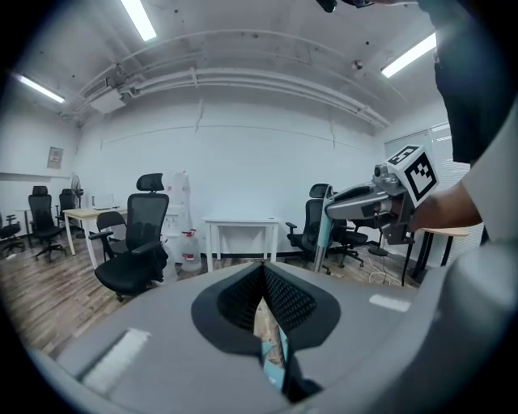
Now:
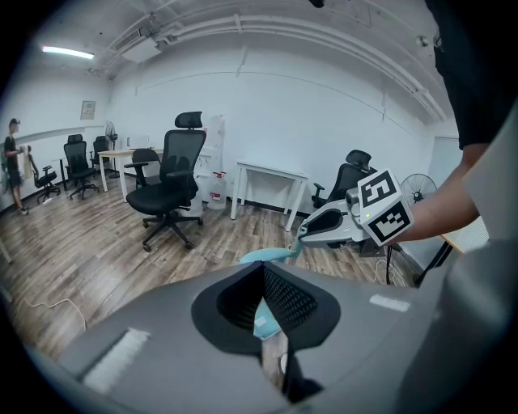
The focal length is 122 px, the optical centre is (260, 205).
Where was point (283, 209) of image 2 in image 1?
[262, 254]
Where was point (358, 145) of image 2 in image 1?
[317, 179]
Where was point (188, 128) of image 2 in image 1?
[150, 192]
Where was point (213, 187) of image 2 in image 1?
[184, 247]
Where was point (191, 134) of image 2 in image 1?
[154, 198]
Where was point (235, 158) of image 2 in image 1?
[203, 214]
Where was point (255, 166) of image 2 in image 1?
[224, 221]
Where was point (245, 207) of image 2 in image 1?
[222, 261]
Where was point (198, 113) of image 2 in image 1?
[159, 175]
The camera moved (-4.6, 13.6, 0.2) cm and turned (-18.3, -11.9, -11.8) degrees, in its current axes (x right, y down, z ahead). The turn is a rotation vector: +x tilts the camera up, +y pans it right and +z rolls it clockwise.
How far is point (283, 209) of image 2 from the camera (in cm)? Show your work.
Match in image 1: (262, 254)
Lens distortion: small
With the camera's turn undone = (262, 254) rotated by (18.3, 11.9, 11.8) degrees = (281, 215)
Shift in y = 215 - 209 = 6 px, too small to triangulate
Depth ≈ 201.6 cm
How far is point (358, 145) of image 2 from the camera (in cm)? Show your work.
Match in image 1: (317, 179)
Lens distortion: too large to triangulate
Depth ≈ 148.2 cm
